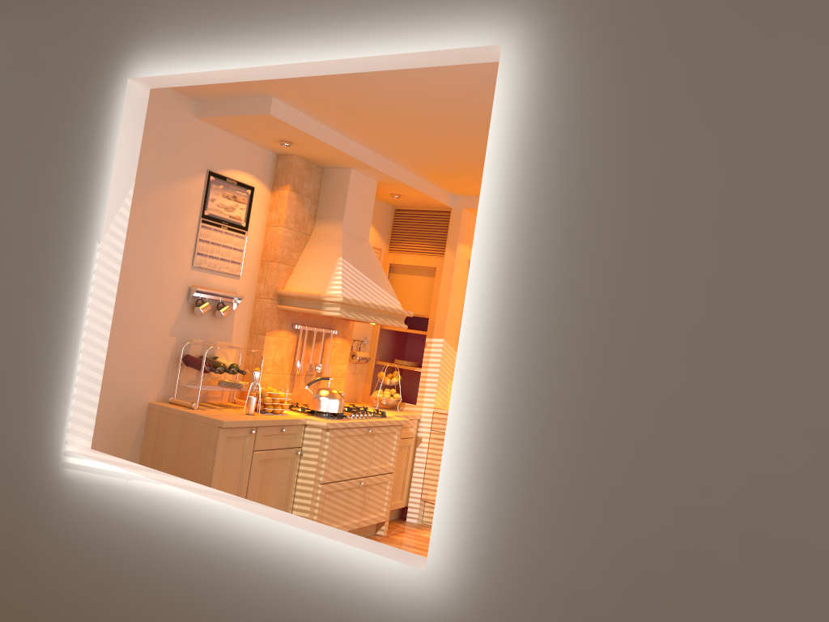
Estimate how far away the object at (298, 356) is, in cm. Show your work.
Edges: (300, 329), (297, 373)
Real size ≈ 31.7 cm
Size in the image = √((300 - 297)² + (373 - 329)²) = 44 px
Focal length ≈ 720 px
Depth = focal length · real size / size in the image = 720 · 31.7 / 44 = 518.7 cm
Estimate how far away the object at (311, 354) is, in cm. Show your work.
Edges: (314, 331), (310, 373)
Real size ≈ 30.5 cm
Size in the image = √((314 - 310)² + (373 - 331)²) = 42 px
Depth = focal length · real size / size in the image = 720 · 30.5 / 42 = 522.9 cm
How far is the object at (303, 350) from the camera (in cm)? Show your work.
Edges: (307, 328), (300, 373)
Real size ≈ 32.4 cm
Size in the image = √((307 - 300)² + (373 - 328)²) = 46 px
Depth = focal length · real size / size in the image = 720 · 32.4 / 46 = 507.1 cm
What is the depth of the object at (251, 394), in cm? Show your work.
Edges: (259, 369), (249, 415)
Real size ≈ 28.2 cm
Size in the image = √((259 - 249)² + (415 - 369)²) = 47 px
Depth = focal length · real size / size in the image = 720 · 28.2 / 47 = 432.0 cm
